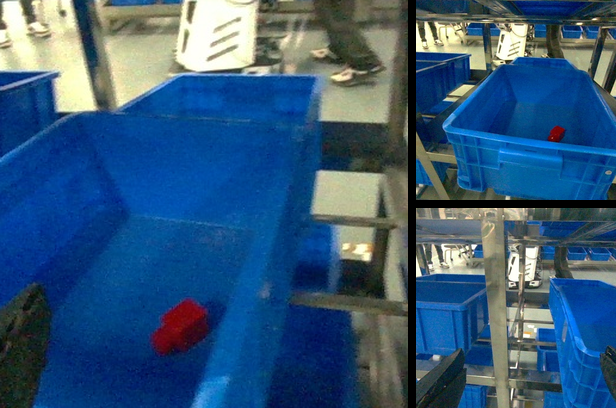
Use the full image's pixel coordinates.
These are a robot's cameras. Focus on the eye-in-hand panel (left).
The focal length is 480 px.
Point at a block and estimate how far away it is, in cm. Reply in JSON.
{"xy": [180, 327], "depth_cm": 46.9}
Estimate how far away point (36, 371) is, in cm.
9.1
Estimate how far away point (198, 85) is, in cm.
104.8
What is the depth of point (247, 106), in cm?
103.7
